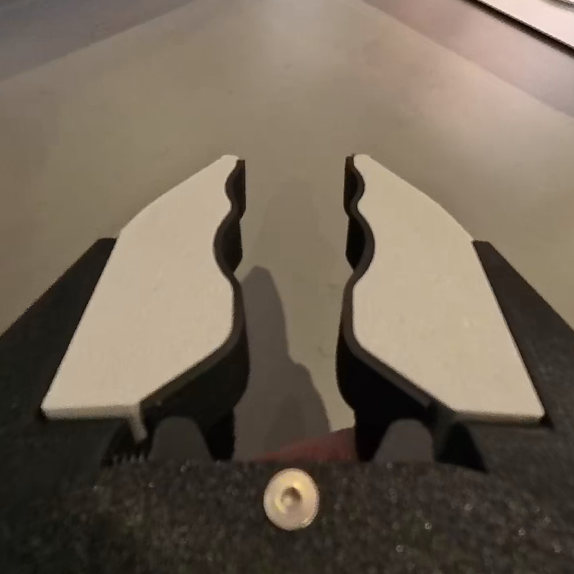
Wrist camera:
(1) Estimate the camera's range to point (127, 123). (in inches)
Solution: 9.0
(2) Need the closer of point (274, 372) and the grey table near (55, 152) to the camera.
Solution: point (274, 372)
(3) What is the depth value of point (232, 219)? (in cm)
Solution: 9.9
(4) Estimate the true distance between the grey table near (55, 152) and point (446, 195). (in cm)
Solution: 20.3
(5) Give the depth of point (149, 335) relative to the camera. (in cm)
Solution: 7.6
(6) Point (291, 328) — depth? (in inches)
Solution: 7.5
